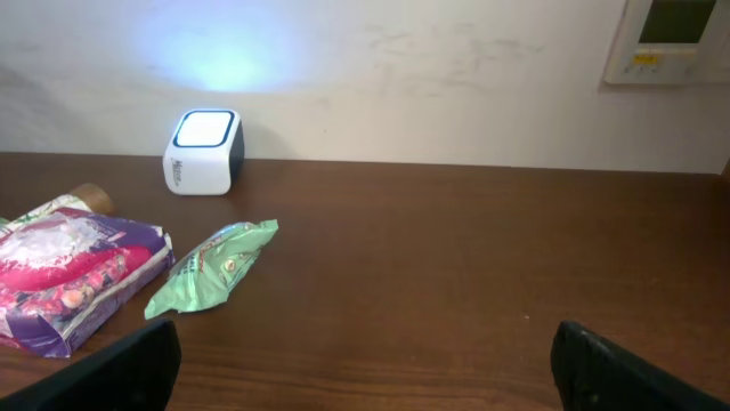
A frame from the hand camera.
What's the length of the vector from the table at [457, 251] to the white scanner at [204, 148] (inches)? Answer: They're about 14.0 inches apart.
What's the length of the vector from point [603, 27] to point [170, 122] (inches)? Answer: They're about 26.5 inches apart.
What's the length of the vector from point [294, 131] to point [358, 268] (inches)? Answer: They're about 12.2 inches apart.
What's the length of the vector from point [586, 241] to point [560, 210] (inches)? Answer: They're about 2.9 inches apart.
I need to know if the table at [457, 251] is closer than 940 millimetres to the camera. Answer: Yes.
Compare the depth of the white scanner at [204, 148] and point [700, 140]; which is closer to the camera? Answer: The white scanner at [204, 148] is closest.
